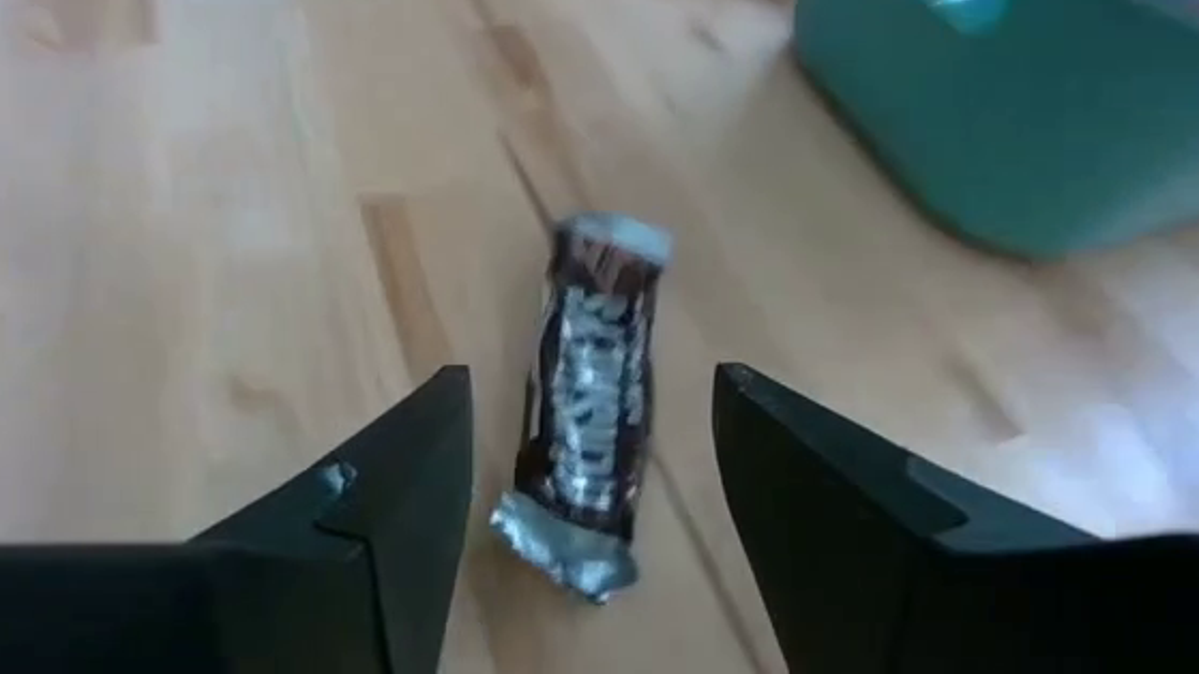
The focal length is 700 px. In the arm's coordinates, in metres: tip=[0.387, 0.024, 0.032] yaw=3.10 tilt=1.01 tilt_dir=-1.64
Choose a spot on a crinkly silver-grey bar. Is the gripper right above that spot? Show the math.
Crinkly silver-grey bar: pixel (593, 406)
Spot straight below the gripper: (597, 457)
Error right in the image ≈ 0.000 m
Error up in the image ≈ 0.010 m
Image right, in the arm's axes = (cos(yaw), sin(yaw)) = (cos(3.10), sin(3.10)) = (-0.999, 0.042)
Image up, in the arm's axes = (-sin(yaw), cos(yaw)) = (-0.042, -0.999)
Move = error right * image right + error up * image up = 0.000 * (-0.999, 0.042) + 0.010 * (-0.042, -0.999) = (0.000, -0.010) m
Goal = tip + move = (0.387, 0.024) + (0.000, -0.010) = (0.387, 0.014) m
Length of the move = sqrt(0.000^2 + (-0.010)^2) = 0.010 m
Lined up (within 0.02 m)? 0.010 < 0.02, so yes
